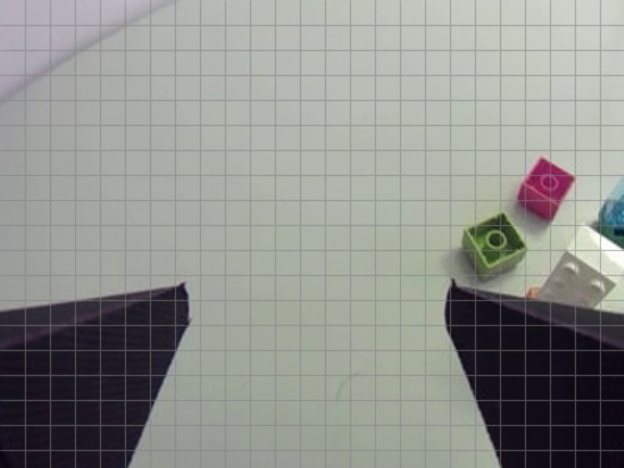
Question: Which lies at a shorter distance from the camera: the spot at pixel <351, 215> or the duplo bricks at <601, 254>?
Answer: The duplo bricks at <601, 254>.

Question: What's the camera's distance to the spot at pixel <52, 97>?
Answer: 480 mm from the camera.

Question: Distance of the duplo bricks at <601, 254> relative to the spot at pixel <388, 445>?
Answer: Around 154 mm, point to point.

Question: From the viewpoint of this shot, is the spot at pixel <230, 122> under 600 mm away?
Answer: Yes.

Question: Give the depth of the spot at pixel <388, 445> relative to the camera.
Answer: The camera is 230 mm from the spot at pixel <388, 445>.

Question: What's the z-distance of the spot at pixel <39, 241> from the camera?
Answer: The spot at pixel <39, 241> sits about 356 mm away.

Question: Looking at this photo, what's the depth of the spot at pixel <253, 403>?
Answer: 257 mm or so.

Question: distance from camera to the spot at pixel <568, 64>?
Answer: 348 mm.

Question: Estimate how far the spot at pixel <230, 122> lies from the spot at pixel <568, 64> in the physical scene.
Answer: About 333 mm apart.

